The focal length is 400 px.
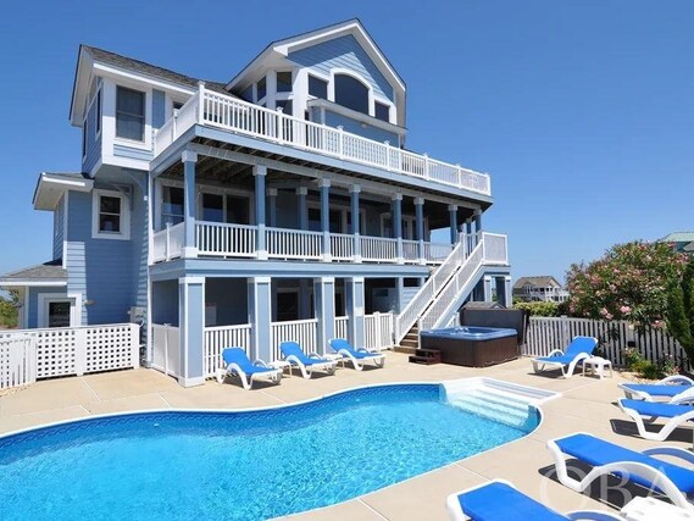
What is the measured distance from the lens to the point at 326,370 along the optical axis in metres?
11.2

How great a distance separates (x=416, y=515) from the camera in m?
3.89

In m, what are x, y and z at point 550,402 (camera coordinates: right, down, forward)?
(3.99, 2.77, 7.85)

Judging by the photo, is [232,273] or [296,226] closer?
[232,273]

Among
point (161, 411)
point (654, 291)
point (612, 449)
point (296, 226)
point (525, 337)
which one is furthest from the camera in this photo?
point (296, 226)

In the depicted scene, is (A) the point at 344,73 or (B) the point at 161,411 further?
(A) the point at 344,73

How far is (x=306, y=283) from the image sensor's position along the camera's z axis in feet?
51.9

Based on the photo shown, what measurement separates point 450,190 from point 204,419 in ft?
43.7

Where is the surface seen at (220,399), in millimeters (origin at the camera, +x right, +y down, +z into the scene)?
(-2680, 2938, 8594)

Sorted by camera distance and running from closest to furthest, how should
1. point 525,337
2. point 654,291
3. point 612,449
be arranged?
1. point 612,449
2. point 654,291
3. point 525,337

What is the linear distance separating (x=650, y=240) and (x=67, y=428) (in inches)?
621

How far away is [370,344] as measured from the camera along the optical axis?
558 inches

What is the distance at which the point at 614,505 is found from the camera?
13.2 feet

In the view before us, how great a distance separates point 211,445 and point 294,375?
434cm

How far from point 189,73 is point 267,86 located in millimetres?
3287

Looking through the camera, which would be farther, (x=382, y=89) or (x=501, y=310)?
(x=382, y=89)

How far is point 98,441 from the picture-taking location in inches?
279

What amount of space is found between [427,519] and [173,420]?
5.67 m

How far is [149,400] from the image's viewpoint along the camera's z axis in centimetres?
855

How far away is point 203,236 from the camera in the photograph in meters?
10.9

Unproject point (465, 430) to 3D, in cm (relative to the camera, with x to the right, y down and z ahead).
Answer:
(210, 300, 713)

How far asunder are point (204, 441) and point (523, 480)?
200 inches

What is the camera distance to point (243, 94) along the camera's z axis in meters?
16.1
